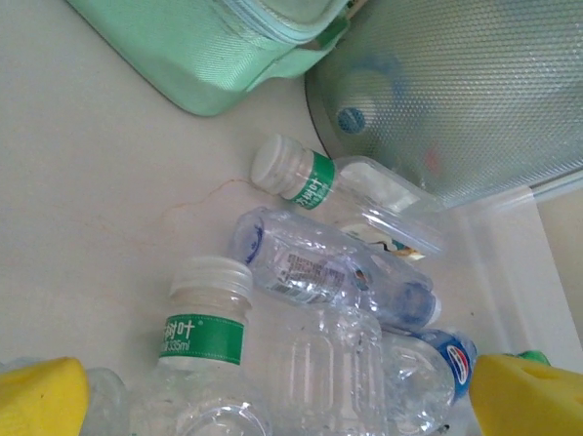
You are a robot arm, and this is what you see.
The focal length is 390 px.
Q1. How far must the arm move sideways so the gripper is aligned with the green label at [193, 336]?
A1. 0.035 m to the left.

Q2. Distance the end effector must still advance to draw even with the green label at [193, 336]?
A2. 0.059 m.

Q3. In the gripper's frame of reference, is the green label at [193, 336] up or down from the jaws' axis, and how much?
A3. 0.038 m down.

